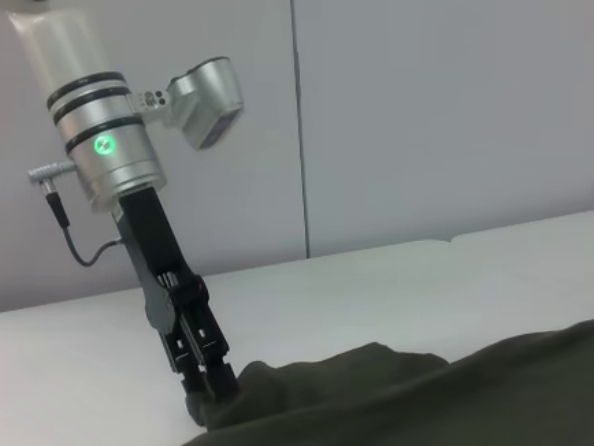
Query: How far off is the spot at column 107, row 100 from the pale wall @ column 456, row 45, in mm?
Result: 512
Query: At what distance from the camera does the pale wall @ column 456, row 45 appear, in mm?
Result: 945
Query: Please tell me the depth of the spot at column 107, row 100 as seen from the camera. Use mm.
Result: 555
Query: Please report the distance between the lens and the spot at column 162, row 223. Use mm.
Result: 553
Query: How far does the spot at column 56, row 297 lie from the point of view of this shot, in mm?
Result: 882
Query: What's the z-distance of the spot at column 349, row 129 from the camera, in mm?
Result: 935
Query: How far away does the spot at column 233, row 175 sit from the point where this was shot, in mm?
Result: 908
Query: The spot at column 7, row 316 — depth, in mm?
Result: 818
